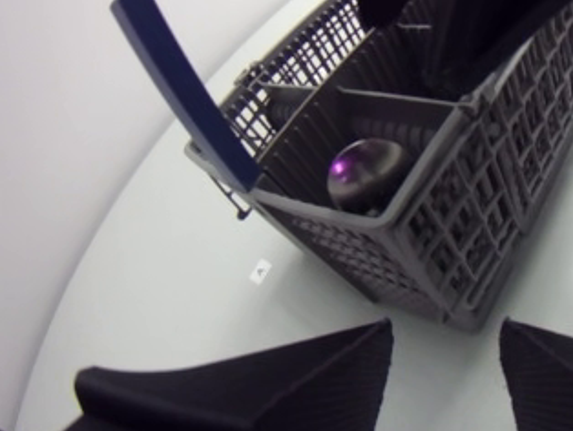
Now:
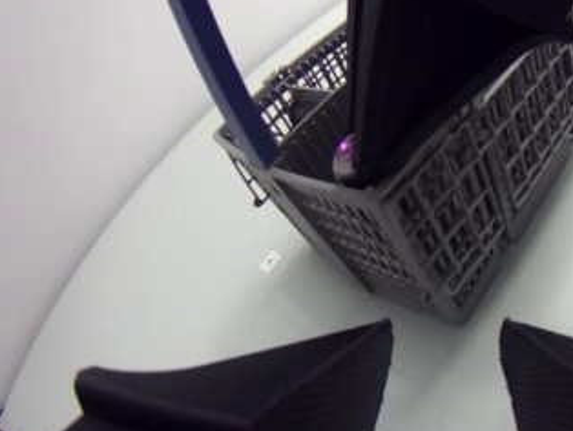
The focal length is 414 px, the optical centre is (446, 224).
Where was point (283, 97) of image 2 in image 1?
[258, 97]
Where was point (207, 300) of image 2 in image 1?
[200, 315]
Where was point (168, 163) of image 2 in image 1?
[147, 167]
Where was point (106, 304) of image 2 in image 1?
[99, 324]
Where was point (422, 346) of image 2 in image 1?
[433, 352]
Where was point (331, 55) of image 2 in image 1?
[307, 44]
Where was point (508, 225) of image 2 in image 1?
[520, 221]
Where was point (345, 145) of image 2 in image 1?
[340, 166]
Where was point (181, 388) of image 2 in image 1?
on the gripper
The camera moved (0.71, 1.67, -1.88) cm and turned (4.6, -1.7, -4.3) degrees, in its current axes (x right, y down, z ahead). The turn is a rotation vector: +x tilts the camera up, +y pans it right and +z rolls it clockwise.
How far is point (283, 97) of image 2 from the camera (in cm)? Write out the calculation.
Same point in image 1: (258, 97)
Lens distortion: too large to triangulate
Estimated depth ~ 24.6 cm
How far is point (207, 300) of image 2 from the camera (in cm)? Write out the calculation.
Same point in image 1: (200, 315)
Lens distortion: too large to triangulate
Estimated depth ~ 30.3 cm
